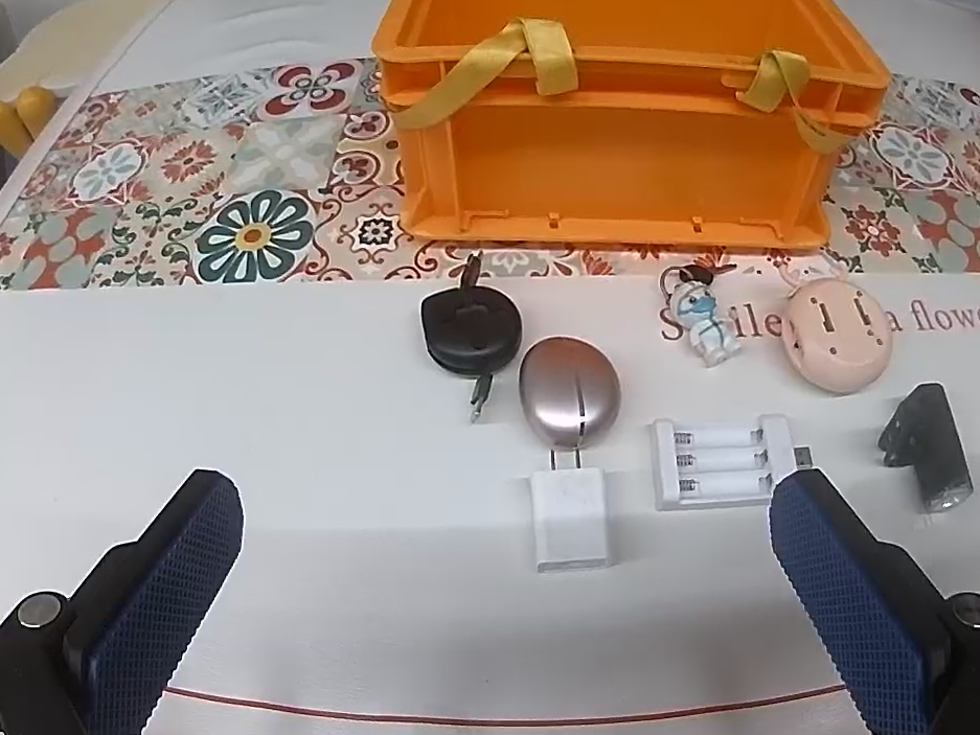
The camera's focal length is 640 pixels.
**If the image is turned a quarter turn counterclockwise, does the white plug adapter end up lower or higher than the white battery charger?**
lower

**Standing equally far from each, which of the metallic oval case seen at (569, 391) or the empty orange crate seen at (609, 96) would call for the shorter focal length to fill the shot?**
the empty orange crate

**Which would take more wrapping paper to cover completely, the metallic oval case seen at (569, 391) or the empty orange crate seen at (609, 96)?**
the empty orange crate

